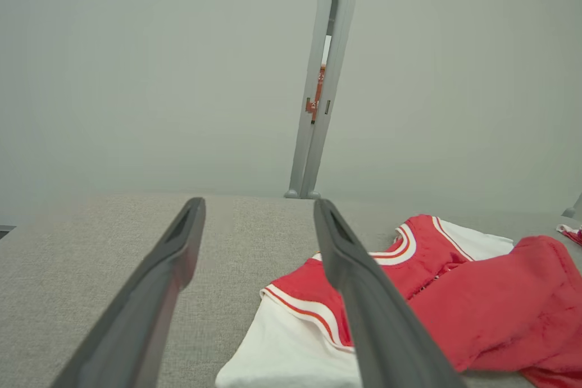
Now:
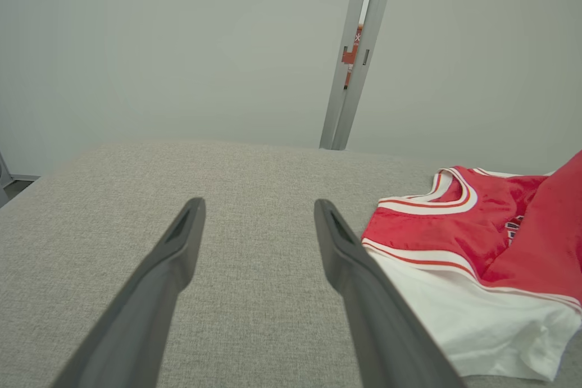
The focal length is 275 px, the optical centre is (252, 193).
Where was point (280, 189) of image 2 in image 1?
[244, 251]
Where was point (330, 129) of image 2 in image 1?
[297, 178]
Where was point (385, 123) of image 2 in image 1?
[349, 166]
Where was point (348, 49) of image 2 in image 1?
[310, 99]
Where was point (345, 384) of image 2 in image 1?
out of view
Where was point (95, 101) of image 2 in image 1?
[61, 150]
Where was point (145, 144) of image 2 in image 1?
[110, 201]
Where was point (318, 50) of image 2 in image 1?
[282, 101]
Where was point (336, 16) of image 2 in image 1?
[297, 71]
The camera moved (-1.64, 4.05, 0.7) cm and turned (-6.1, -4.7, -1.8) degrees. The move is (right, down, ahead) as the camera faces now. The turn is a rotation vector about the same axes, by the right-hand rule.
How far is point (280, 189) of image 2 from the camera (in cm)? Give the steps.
In image 1: (244, 251)
Lens distortion: small
With the camera's turn undone = (244, 251) rotated by (6.1, 4.7, 1.8) degrees = (265, 221)
Shift in y = 221 - 189 = 32 px
Pixels from centre = 221 - 193 = 28 px
Depth = (focal length × move down - pixels from centre × move ahead) / shift = (275 × 4.05 - 28 × 0.7) / 32 = (1113.75 - 19.6) / 32 = 1094.15 / 32 = 34.2 cm
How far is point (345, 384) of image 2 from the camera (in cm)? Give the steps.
In image 1: out of view, so can't triangulate
Estimated depth ≈ 16.9 cm
